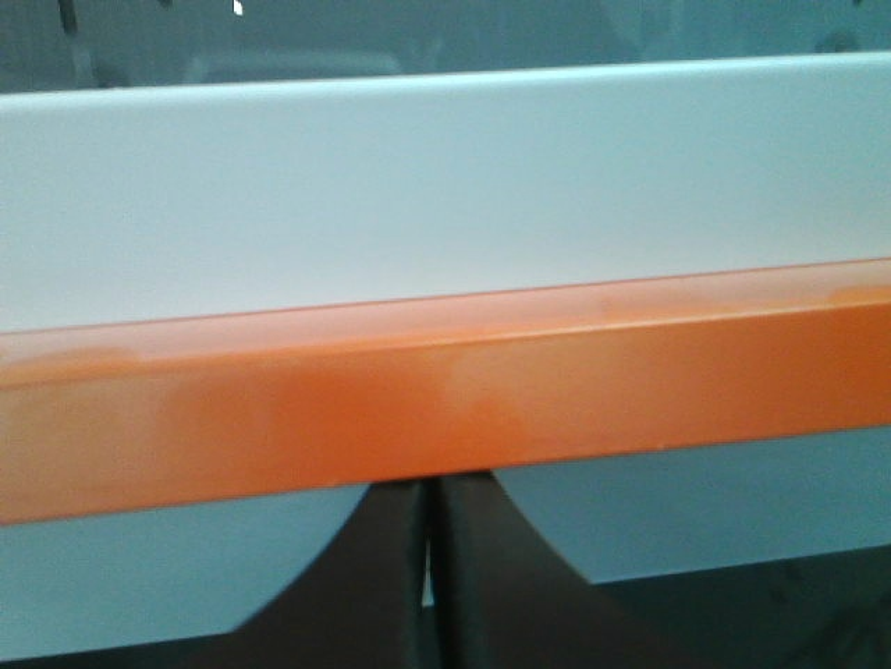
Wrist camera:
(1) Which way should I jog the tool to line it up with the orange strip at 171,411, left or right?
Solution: The orange strip at 171,411? left.
